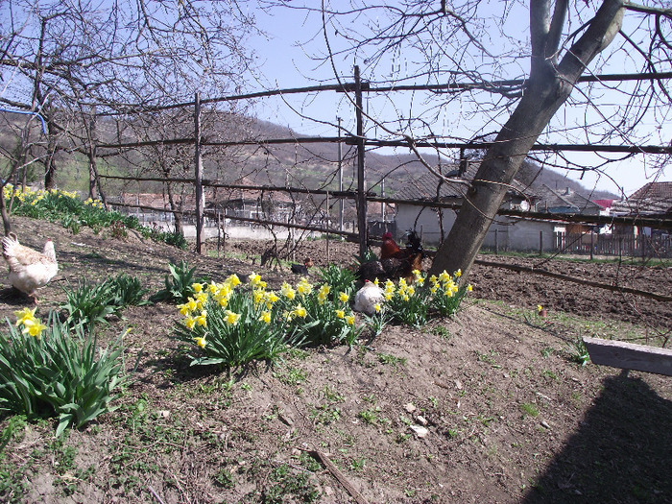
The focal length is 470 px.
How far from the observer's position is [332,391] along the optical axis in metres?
2.89

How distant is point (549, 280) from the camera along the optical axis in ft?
35.4

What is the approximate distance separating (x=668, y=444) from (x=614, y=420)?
0.34 m

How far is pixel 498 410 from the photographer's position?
3.27 metres

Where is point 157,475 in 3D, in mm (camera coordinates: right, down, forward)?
(-771, 968, 2020)

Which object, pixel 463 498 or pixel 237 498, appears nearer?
pixel 237 498

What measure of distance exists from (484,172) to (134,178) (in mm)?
7655

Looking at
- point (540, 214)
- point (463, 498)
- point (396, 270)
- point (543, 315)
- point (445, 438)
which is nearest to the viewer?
point (463, 498)

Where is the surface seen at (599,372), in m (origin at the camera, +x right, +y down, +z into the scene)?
(2.45, 1.11, 4.34)

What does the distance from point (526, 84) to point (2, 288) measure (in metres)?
4.94

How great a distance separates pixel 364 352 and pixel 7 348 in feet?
7.04

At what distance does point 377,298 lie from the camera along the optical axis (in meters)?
4.04

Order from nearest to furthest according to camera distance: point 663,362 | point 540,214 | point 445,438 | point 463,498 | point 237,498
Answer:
point 237,498 → point 463,498 → point 445,438 → point 663,362 → point 540,214

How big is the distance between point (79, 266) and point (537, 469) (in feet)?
15.9

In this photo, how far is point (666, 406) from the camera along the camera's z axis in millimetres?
3924

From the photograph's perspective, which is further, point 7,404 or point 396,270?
point 396,270

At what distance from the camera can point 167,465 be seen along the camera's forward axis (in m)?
2.07

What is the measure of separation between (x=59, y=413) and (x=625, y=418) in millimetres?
3795

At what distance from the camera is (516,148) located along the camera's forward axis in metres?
4.32

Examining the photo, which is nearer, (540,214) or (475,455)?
(475,455)

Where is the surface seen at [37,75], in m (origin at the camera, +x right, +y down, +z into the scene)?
(-1.98, -1.17, 3.10)

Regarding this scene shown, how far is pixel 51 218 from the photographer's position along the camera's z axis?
27.8 feet

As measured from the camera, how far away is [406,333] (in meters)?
3.88
